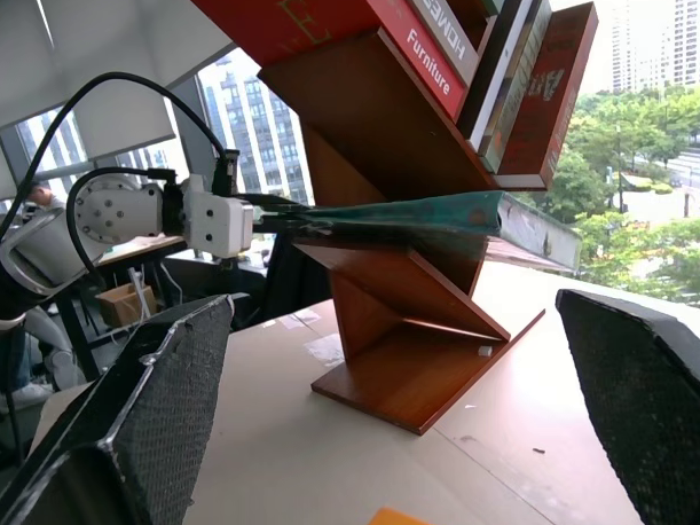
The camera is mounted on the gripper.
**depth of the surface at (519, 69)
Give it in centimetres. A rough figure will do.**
About 41 centimetres.

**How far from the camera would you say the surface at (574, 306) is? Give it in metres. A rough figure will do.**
About 0.09 metres.

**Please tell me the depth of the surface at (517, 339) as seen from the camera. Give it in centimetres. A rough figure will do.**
About 51 centimetres.

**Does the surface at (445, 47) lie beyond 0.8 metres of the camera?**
No.

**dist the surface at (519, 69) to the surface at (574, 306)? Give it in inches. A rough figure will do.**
About 15 inches.

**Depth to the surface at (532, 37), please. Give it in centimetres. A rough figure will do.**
About 41 centimetres.

